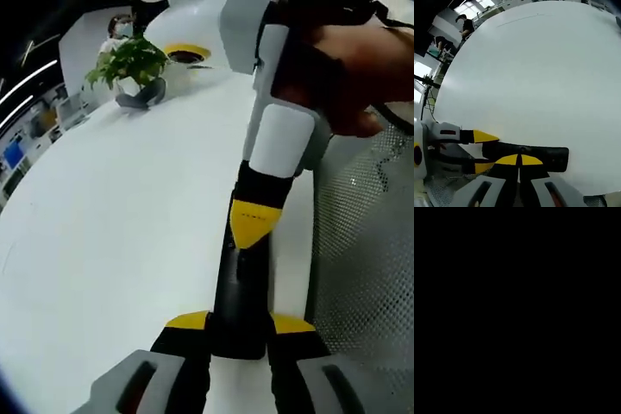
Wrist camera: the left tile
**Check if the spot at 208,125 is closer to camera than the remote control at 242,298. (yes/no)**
no

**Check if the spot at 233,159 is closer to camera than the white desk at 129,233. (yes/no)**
no

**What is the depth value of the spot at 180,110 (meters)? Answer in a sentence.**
The distance from the camera to the spot at 180,110 is 0.412 m.

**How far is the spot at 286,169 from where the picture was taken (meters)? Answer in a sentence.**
Along the camera's viewing axis, the spot at 286,169 is 0.073 m out.

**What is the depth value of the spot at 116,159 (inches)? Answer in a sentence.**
The estimated depth of the spot at 116,159 from the camera is 11.9 in.

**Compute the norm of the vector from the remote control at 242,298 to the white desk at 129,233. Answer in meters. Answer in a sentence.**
Measured in 3D, the distance from the remote control at 242,298 to the white desk at 129,233 is 0.134 m.

